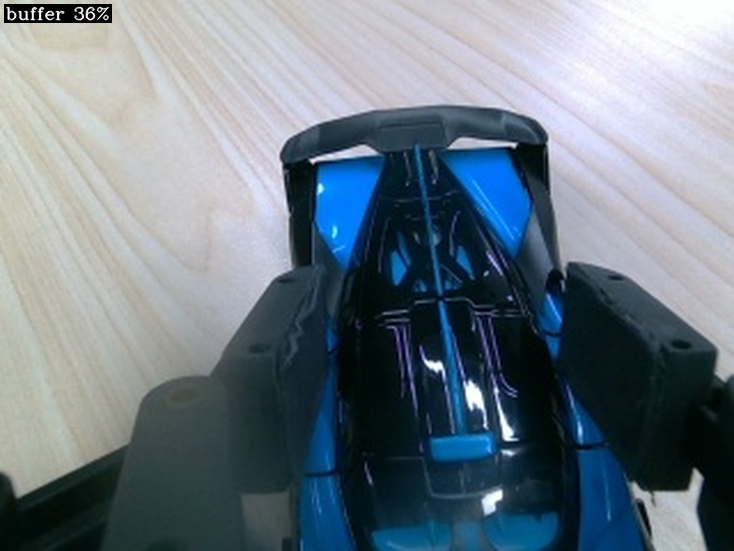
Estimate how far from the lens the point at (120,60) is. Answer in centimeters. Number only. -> 21.2
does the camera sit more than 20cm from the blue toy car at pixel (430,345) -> no
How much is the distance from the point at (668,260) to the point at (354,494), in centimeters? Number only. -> 11.5
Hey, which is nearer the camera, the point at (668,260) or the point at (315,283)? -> point at (315,283)
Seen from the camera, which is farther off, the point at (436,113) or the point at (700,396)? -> point at (436,113)
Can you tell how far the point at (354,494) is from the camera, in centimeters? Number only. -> 7.9
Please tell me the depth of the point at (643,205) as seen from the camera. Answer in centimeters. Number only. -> 15.0
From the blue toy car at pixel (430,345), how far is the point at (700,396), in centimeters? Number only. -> 4.0
